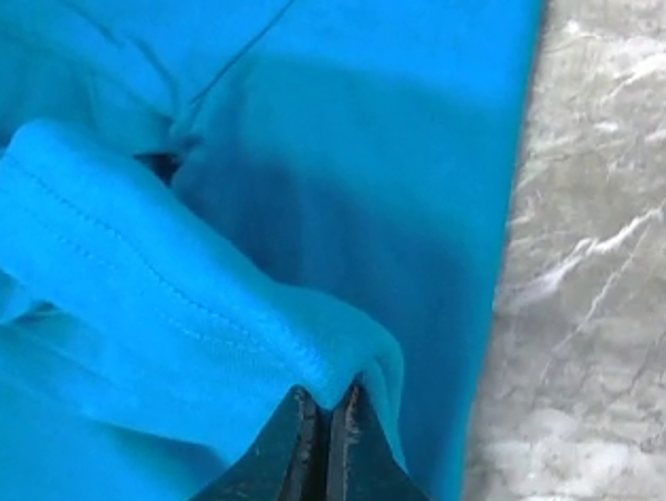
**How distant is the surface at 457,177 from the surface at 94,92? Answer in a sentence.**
The straight-line distance between the surface at 94,92 and the surface at 457,177 is 104 mm.

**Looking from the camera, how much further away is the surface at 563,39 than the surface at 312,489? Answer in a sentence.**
Along the optical axis, the surface at 563,39 is offset behind the surface at 312,489 by 108 mm.

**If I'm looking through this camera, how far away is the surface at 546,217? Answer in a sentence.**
Along the camera's viewing axis, the surface at 546,217 is 214 mm out.

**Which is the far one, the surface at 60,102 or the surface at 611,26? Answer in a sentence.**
Ranking the surface at 60,102 and the surface at 611,26 by depth, the farther comes out as the surface at 60,102.

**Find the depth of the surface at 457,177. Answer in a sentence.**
The camera is separated from the surface at 457,177 by 214 mm.

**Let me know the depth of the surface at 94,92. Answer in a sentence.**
Judging by eye, the surface at 94,92 is 238 mm from the camera.

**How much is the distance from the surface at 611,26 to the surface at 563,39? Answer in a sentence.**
Going straight from the surface at 611,26 to the surface at 563,39 covers 12 mm.

